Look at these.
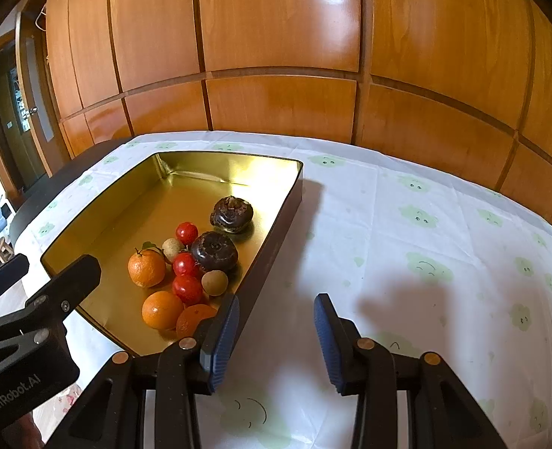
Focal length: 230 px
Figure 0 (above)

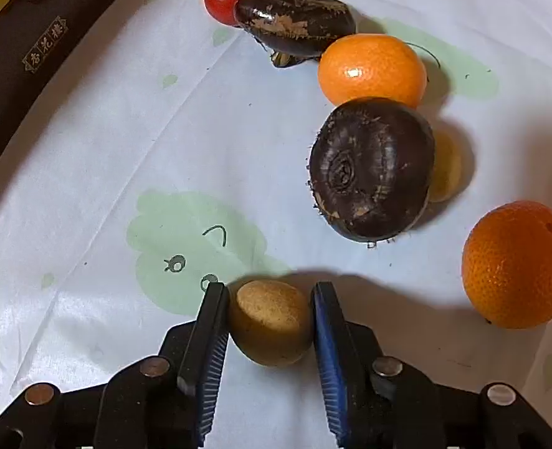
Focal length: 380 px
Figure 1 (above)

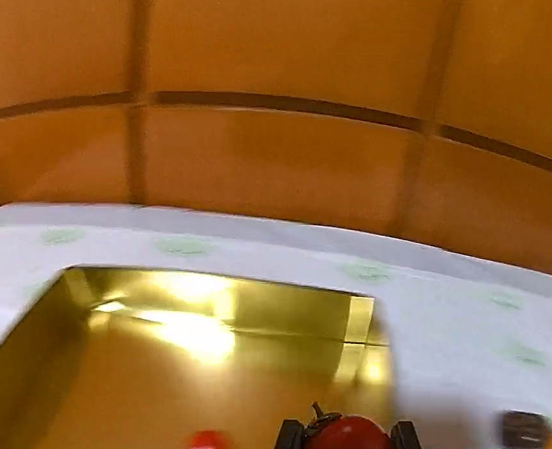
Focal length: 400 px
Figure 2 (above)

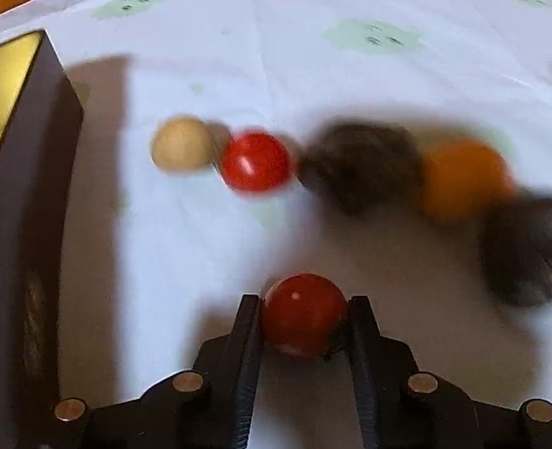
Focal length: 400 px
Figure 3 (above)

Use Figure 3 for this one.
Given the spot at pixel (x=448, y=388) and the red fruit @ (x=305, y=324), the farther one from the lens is the red fruit @ (x=305, y=324).
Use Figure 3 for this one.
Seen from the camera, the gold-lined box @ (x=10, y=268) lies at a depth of one hundred nine millimetres.
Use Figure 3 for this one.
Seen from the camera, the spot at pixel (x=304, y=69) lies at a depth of two hundred five millimetres.
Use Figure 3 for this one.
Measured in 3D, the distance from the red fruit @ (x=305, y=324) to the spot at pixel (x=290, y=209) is sixty-three millimetres.
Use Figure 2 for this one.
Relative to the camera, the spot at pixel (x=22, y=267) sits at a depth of four hundred fifteen millimetres.
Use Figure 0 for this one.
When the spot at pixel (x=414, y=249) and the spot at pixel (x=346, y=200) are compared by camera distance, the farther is the spot at pixel (x=346, y=200).
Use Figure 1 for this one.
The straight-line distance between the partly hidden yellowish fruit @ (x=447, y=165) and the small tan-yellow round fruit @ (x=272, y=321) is seventy-five millimetres.
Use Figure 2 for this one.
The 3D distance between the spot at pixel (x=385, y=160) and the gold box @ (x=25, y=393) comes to four hundred sixty-three millimetres.
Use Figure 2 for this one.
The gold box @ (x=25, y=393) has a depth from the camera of two hundred fifty-one millimetres.
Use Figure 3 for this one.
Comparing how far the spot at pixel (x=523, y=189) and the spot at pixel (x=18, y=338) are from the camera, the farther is the spot at pixel (x=523, y=189).
